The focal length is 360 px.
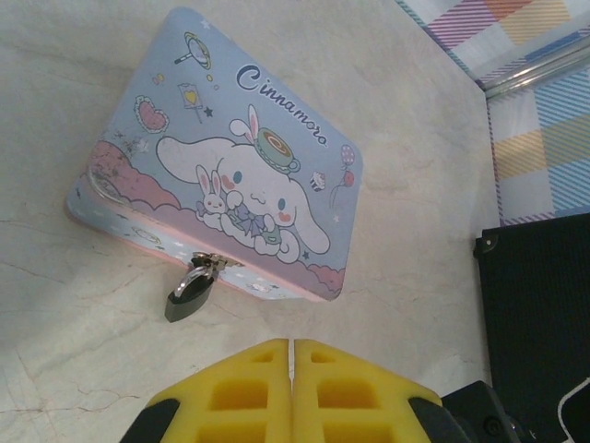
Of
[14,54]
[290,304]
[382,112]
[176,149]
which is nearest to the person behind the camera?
[176,149]

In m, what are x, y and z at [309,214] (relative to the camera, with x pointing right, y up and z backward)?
(0.013, 0.006, -0.245)

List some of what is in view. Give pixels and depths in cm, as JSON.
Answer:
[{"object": "pale table", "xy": [83, 368], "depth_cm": 20.7}, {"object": "padlock", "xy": [189, 295], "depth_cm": 22.8}, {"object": "pastel blue tin", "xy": [230, 174], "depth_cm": 21.0}]

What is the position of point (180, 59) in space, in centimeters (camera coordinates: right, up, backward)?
(-6.1, 9.1, -20.1)

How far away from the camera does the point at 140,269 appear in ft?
0.784

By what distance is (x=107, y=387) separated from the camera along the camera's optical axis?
21.3cm

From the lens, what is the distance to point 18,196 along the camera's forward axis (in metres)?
0.203

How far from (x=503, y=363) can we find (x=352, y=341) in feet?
0.969

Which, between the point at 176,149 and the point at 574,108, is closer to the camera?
the point at 176,149

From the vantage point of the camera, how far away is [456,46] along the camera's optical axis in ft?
2.283

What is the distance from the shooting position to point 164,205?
18.0 cm

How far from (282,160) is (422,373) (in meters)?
0.331

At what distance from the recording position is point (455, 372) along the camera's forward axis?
47.5 centimetres

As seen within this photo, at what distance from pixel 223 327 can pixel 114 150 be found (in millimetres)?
154

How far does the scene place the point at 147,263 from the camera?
243mm

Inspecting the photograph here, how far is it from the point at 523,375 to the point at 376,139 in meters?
0.376

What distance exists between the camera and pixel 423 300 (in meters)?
0.456
